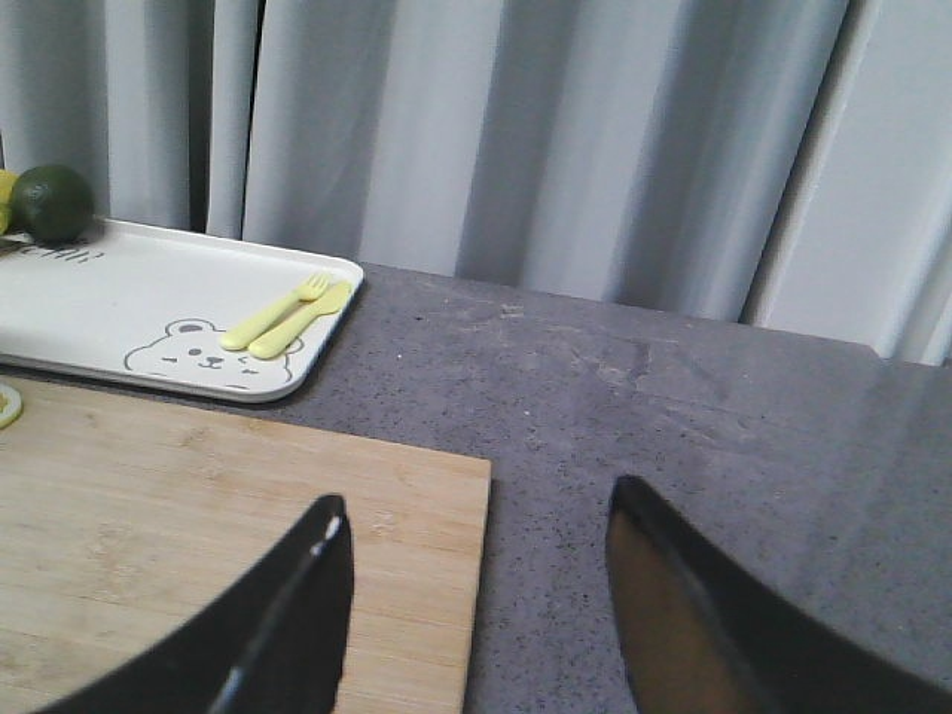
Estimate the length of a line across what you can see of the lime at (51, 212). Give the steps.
Actual span: about 7.1 cm
Endpoints: (51, 165), (51, 246)
Apparent span = 246 - 165 = 81 px
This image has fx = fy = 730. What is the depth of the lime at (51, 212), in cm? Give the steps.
Depth = focal length * actual span / apparent span = 730 * 7.1 / 81 = 64.0 cm
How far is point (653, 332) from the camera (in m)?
0.704
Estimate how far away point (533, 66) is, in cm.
69.1
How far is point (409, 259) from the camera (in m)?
0.783
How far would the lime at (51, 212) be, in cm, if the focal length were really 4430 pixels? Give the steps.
Depth = focal length * actual span / apparent span = 4430 * 7.1 / 81 = 388.3 cm
